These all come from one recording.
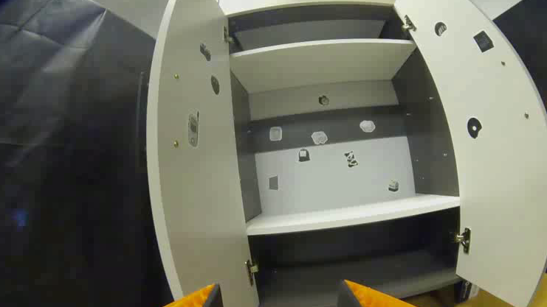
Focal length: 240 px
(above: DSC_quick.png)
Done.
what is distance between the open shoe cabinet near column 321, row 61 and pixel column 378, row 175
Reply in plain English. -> The distance is about 419 millimeters.
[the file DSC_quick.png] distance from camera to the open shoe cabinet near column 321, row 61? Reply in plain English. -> 594 millimeters or so.
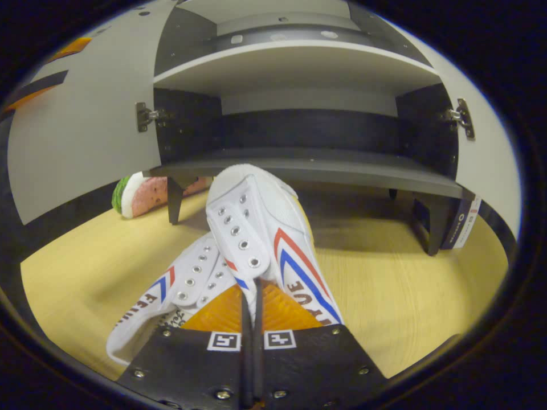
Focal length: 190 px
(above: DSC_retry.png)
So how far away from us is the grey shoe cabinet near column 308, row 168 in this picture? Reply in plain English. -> Somewhere near 181 millimeters.
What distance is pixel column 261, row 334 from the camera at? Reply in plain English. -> The depth is 70 millimeters.
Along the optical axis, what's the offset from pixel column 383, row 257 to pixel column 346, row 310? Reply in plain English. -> Depth difference is -67 millimeters.
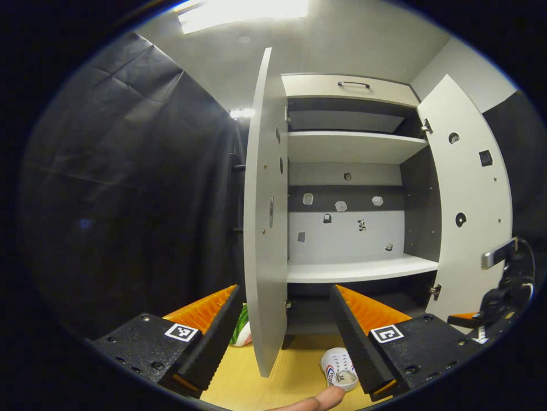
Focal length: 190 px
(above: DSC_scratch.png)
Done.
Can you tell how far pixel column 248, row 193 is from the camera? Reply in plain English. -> Pixel column 248, row 193 sits about 204 millimeters away.
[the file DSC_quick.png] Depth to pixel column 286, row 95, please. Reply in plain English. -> About 745 millimeters.
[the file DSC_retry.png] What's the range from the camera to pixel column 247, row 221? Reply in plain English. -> That's 144 millimeters.
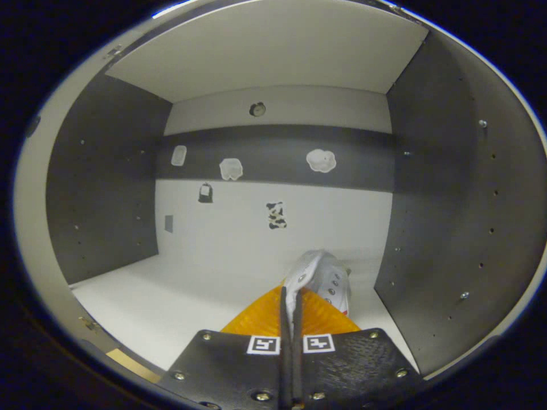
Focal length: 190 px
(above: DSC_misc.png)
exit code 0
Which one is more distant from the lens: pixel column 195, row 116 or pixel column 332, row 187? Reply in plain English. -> Pixel column 195, row 116, by depth.
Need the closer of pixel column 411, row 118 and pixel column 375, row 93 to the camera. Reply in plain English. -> Pixel column 411, row 118, by the look of it.
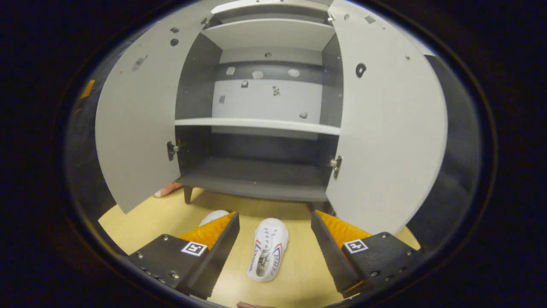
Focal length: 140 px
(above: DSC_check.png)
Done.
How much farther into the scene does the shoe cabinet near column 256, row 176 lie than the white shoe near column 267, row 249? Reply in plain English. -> I'd say 187 millimeters.
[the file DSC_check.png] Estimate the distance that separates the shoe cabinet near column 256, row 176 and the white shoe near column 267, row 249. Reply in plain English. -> Roughly 251 millimeters.
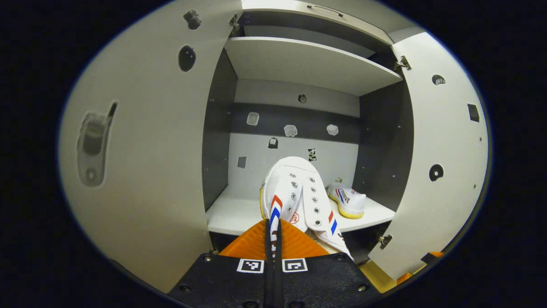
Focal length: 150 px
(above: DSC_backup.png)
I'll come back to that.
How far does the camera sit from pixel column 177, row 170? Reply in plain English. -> Pixel column 177, row 170 sits about 143 millimeters away.
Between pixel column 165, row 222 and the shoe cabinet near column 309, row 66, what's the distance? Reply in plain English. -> Looks like 485 millimeters.
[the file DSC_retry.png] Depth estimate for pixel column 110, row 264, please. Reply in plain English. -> It's 187 millimeters away.
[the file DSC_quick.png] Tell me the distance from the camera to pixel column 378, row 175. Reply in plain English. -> It's roughly 677 millimeters from the lens.
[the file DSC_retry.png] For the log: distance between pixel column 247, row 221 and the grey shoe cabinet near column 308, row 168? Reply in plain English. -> Roughly 89 millimeters.
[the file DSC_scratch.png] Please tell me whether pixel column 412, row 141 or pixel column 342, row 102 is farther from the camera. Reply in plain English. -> Probably pixel column 342, row 102.
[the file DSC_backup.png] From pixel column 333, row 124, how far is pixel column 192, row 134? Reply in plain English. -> It comes to 475 millimeters.
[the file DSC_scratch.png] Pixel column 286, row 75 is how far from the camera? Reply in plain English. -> Estimated at 517 millimeters.
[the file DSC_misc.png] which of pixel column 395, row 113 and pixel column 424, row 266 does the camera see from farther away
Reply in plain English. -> Pixel column 395, row 113 is the farther one.
